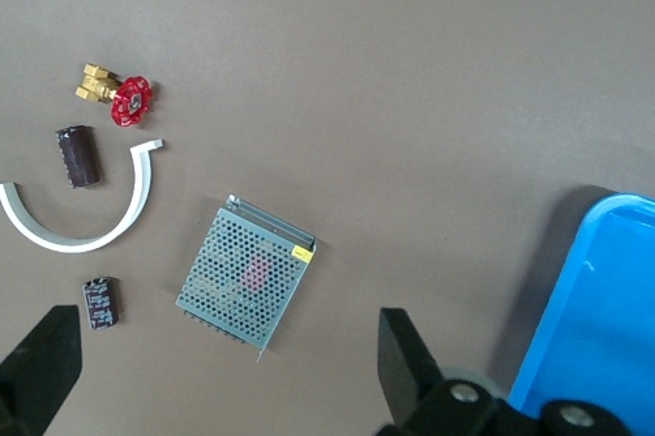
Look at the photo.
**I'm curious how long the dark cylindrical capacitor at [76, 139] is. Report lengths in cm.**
6.1

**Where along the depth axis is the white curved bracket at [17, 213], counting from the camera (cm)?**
53.0

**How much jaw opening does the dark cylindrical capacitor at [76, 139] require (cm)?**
3.3

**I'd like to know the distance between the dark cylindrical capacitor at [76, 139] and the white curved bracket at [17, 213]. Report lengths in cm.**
10.7

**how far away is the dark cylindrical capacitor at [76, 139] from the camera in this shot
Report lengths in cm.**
50.9

